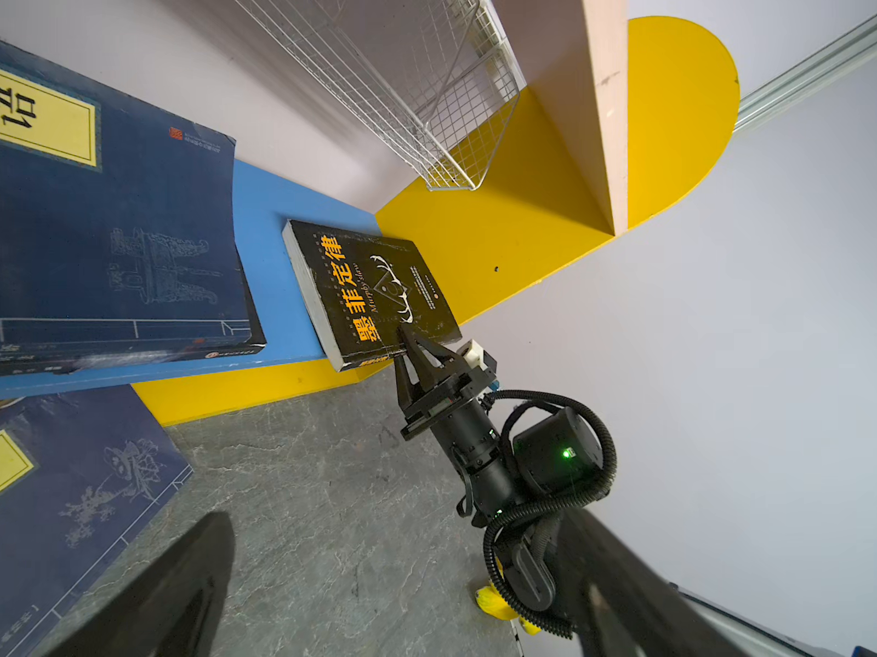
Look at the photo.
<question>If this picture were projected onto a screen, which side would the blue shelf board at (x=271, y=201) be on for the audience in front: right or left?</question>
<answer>Left</answer>
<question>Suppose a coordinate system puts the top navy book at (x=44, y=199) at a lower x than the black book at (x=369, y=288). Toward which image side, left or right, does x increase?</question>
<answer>Right</answer>
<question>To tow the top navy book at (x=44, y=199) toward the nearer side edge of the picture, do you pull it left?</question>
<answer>Yes</answer>
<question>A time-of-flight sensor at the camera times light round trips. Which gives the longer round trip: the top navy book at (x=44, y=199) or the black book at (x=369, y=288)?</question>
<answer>The black book</answer>
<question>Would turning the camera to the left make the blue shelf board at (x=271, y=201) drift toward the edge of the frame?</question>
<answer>No</answer>
